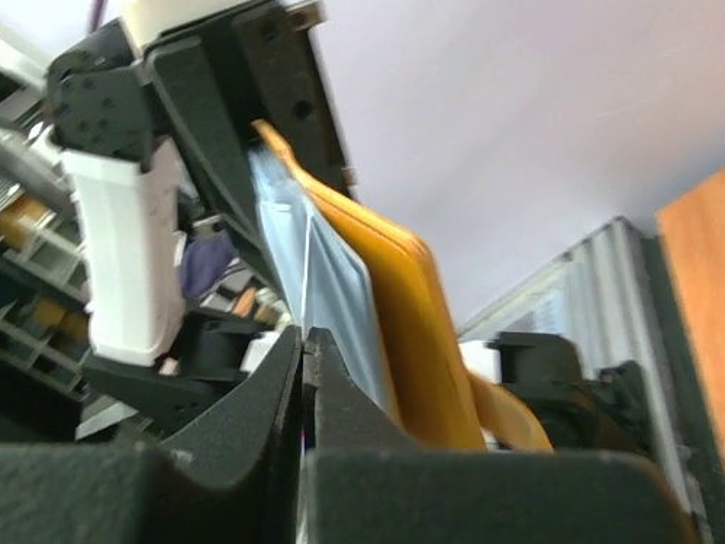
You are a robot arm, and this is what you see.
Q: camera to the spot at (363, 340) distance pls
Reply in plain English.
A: The spot at (363, 340) is at a depth of 5.6in.
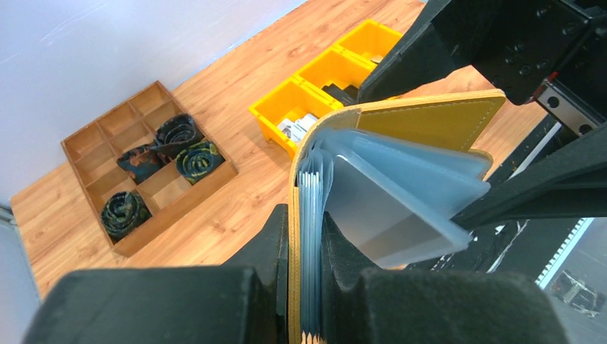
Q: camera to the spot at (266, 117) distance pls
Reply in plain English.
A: The spot at (266, 117) is at a depth of 25.7in.
